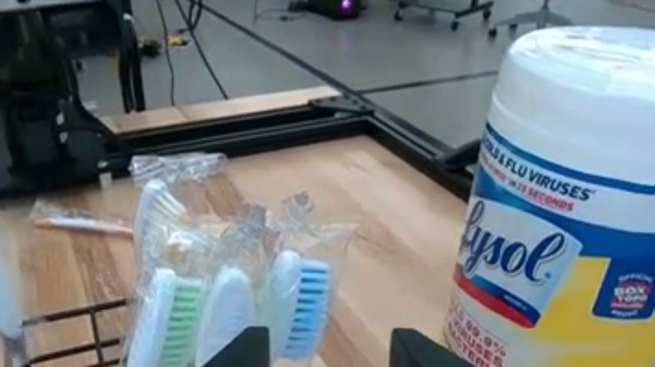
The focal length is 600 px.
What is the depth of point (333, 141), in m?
0.706
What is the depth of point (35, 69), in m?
0.517
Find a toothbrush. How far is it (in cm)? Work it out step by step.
Position in the image: (296, 305)
Opposite edges: (292, 358), (299, 255)
Span in the image = √((299 - 292)² + (358 - 255)²) = 103 px
Physical span ≈ 2.8 cm
Distance from the camera = focal length · physical span / span in the image = 600 · 2.8 / 103 = 16.3 cm
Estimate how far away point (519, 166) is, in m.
0.241
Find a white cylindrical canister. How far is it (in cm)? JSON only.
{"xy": [639, 117], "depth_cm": 20.5}
